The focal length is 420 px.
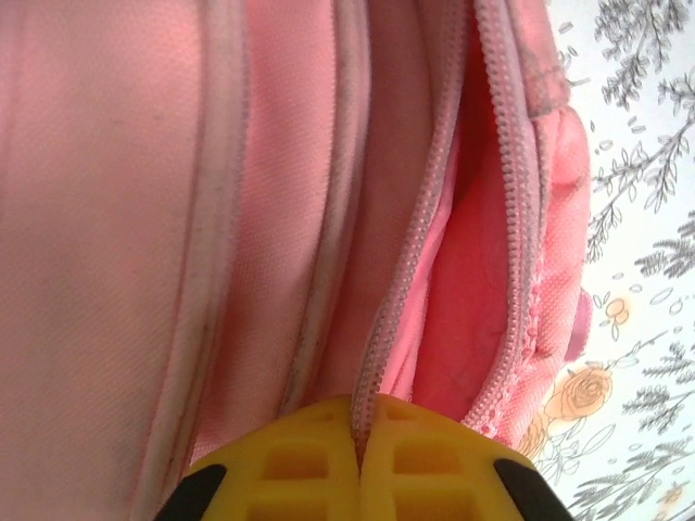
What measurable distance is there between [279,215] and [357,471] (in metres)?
0.057

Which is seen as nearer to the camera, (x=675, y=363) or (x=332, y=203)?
(x=332, y=203)

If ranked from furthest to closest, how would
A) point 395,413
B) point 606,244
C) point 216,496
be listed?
point 606,244 > point 395,413 > point 216,496

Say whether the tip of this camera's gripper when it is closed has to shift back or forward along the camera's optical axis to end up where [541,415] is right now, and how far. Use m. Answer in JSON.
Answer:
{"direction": "forward", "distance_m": 0.096}

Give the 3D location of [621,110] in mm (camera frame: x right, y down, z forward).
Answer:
(99, -55, 154)

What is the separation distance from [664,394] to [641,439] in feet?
0.085

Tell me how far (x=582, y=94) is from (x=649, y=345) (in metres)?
0.119

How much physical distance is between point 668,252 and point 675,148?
1.71 inches

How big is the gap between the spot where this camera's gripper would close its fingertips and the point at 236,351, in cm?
3.5

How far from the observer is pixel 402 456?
71mm

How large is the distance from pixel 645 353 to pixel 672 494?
0.318 feet

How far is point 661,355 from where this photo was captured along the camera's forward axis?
19.4 cm

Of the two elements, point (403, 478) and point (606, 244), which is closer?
point (403, 478)

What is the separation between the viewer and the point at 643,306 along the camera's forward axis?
0.600 feet

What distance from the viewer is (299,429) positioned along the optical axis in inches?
2.95

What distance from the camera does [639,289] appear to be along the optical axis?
180 mm

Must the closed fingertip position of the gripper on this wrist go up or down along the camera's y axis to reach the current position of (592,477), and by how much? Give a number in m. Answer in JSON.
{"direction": "down", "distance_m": 0.074}

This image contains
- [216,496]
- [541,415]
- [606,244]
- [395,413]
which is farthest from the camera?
[541,415]

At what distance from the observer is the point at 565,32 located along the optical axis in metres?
0.141

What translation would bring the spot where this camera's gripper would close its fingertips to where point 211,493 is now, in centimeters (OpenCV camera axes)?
(-2.1, -0.2, -3.6)

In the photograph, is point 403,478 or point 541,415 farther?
point 541,415

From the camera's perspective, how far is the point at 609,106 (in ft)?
0.500

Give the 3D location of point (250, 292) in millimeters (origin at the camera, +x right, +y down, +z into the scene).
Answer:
(-24, 8, 101)

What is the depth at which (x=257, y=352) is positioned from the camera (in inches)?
4.11

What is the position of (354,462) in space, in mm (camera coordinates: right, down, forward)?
(1, 31, 65)

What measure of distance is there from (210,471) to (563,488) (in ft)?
0.683

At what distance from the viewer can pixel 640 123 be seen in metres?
0.157
